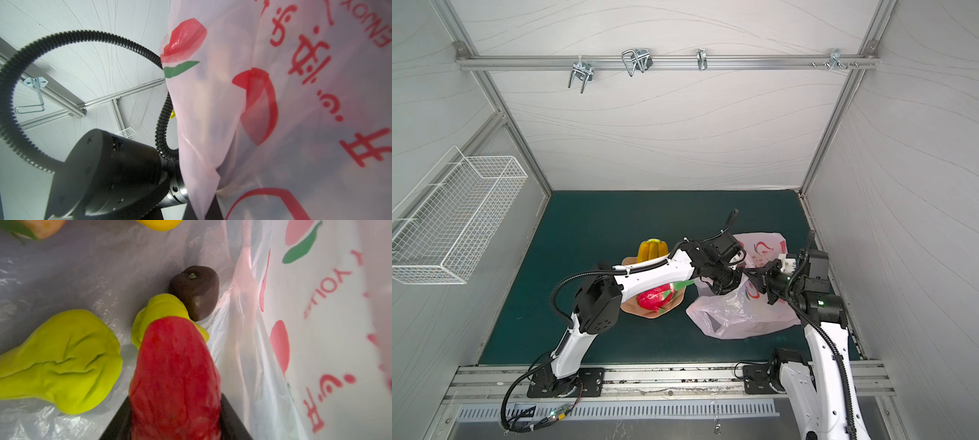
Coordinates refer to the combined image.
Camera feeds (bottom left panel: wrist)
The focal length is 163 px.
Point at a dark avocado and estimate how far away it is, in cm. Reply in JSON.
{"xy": [196, 291], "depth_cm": 16.7}
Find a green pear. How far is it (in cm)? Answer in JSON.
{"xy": [55, 359], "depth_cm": 9.7}
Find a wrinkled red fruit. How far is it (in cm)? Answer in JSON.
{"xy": [174, 368], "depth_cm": 7.7}
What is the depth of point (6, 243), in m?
0.100
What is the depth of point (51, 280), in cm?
12.1
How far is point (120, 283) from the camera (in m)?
0.158
